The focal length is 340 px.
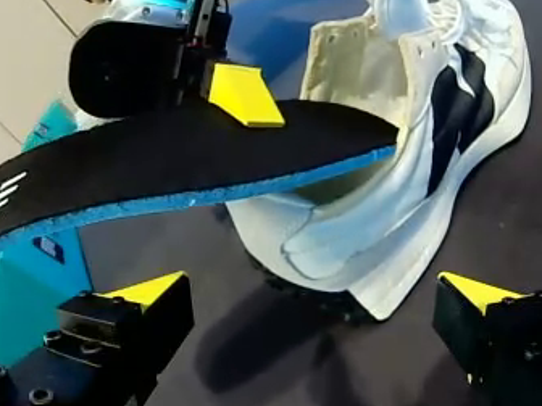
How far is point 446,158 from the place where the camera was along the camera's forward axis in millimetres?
165

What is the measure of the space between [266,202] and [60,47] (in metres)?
2.22

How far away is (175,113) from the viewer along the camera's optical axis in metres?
0.15

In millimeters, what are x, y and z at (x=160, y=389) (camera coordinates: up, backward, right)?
(-165, -257, -100)

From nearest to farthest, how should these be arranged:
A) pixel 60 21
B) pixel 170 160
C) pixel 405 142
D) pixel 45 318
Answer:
pixel 170 160, pixel 405 142, pixel 45 318, pixel 60 21

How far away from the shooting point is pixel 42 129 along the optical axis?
51.99 inches

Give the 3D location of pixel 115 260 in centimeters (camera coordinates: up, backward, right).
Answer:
(-8.0, -40.9, -20.3)

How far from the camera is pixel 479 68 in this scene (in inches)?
6.63

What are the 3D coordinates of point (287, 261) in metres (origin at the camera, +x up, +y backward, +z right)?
(-0.027, -0.155, 0.007)

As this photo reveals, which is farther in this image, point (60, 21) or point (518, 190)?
point (60, 21)

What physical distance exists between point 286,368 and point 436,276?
4.46 inches

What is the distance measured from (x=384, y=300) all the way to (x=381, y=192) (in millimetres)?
73

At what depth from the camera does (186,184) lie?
0.11 meters

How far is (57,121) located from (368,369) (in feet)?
5.52

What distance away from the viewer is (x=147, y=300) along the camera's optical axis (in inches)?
3.42

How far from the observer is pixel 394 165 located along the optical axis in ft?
0.47

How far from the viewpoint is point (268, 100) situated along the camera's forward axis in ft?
0.52

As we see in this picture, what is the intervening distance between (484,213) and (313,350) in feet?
0.46

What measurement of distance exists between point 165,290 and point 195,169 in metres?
0.04

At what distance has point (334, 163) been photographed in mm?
123

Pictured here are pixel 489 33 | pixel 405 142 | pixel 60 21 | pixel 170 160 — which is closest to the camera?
pixel 170 160

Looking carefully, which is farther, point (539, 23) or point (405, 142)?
point (539, 23)
